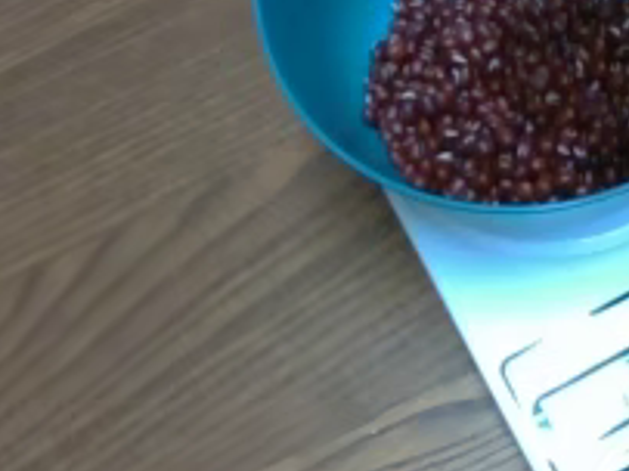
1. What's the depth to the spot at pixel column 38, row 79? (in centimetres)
48.0 cm.
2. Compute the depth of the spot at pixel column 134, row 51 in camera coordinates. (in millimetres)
It's roughly 470 mm from the lens.
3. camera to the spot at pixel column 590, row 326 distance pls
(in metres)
Approximately 0.347 m.
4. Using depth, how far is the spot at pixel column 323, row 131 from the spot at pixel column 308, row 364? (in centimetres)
About 11.7 cm apart.
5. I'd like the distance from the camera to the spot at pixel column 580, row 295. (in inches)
Its depth is about 13.8 in.
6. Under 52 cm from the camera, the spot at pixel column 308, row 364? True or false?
True.
